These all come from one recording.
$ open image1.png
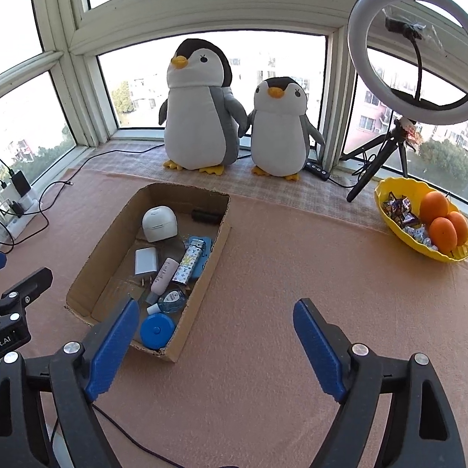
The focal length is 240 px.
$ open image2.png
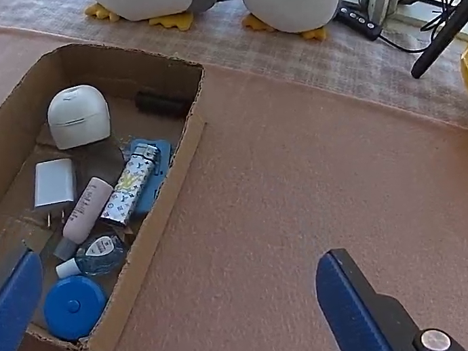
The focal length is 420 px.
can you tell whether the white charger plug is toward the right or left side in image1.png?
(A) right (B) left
(B) left
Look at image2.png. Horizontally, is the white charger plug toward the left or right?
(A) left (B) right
(A) left
